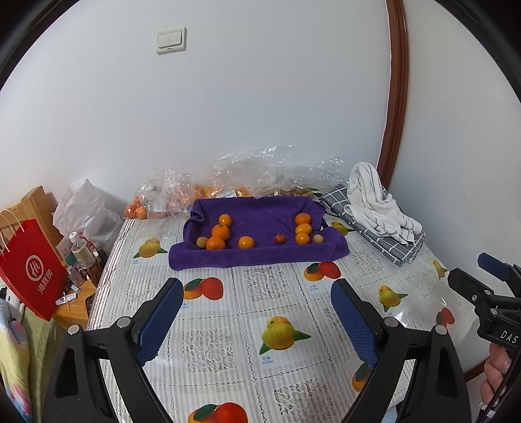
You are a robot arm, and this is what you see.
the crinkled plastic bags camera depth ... 51.2 cm.
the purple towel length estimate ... 35.0 cm.
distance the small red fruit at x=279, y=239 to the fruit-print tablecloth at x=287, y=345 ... 23.8 cm.
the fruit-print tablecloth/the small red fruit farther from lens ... The small red fruit.
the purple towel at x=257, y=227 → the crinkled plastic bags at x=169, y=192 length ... 26.1 cm.
